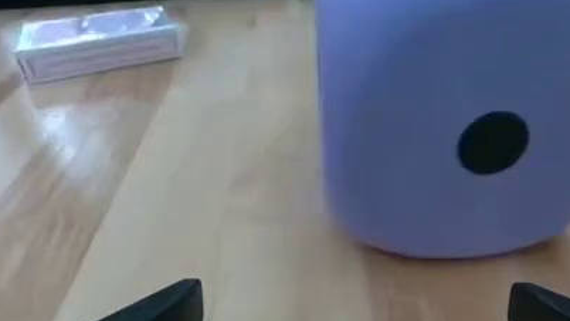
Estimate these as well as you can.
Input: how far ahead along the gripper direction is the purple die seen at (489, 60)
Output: 0.6 centimeters in the pointing direction.
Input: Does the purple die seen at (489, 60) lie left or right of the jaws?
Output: Right, as far as I can tell.
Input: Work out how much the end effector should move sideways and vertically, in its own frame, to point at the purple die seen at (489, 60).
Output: The gripper should go 2.6 centimeters right and 5.3 centimeters up.
